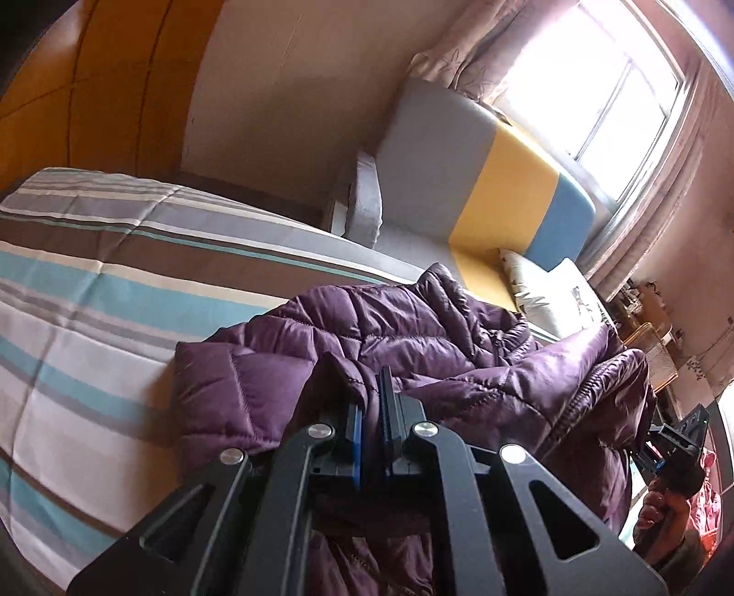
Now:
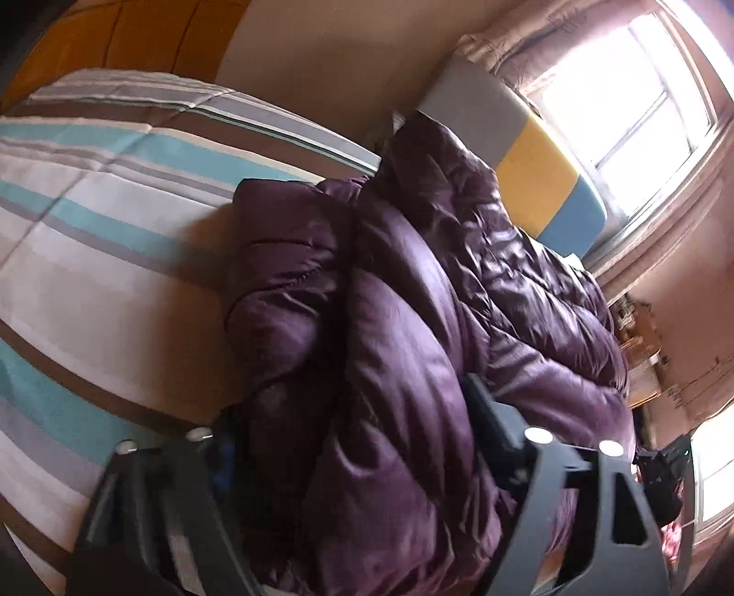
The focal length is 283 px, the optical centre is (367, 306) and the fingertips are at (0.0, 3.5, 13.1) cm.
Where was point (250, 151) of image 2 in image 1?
[190, 280]
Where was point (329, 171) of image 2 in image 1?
[269, 282]
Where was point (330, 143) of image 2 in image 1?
[273, 239]
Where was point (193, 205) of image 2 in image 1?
[146, 363]
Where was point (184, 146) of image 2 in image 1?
[131, 289]
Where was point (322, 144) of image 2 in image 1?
[264, 243]
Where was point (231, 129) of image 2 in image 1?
[172, 251]
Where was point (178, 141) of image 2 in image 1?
[126, 283]
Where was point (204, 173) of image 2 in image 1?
[151, 321]
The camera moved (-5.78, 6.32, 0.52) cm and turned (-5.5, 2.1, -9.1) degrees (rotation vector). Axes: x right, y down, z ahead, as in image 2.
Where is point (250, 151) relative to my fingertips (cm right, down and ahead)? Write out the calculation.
Same point in image 1: (190, 280)
Lens distortion: too large to triangulate
Depth ≈ 19.9 cm
Right of the camera ≈ -9.9 cm
Down from the camera ≈ -13.2 cm
Offset = (right, down, depth) − fingertips = (-9.9, -13.2, 19.9) − (0.0, 3.5, 13.1) = (-9.9, -16.7, 6.8) cm
Would closing now pinch that exact spot? no
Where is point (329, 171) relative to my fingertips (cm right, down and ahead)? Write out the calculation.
Same point in image 1: (269, 282)
Lens distortion: small
With the camera's turn undone = (269, 282) rotated by (5.5, -2.1, 9.1) degrees = (263, 237)
Disparity in x = 263 − 329 = -66 px
Pixels from centre = 263 − 367 = -104 px
Depth = (focal length × move right − pixels from centre × move ahead) ÷ disparity = (283 × (-5.78) − (-104) × 0.52) ÷ (-66) = (-1635.74 − (-54.08)) ÷ (-66) = -1581.66 ÷ (-66) = 24.0 cm
Right of the camera ≈ -3.6 cm
Down from the camera ≈ -12.6 cm
Offset = (right, down, depth) − fingertips = (-3.6, -12.6, 24.0) − (0.0, 3.5, 13.1) = (-3.6, -16.1, 10.9) cm
Would closing now pinch that exact spot? no
